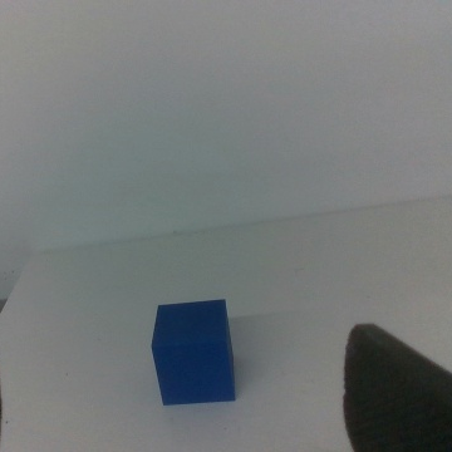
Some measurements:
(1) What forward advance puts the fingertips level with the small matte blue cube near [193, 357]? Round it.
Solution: To be level with the small matte blue cube near [193, 357], the gripper must still advance 22 centimeters.
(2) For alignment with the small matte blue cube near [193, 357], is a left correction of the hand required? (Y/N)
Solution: N
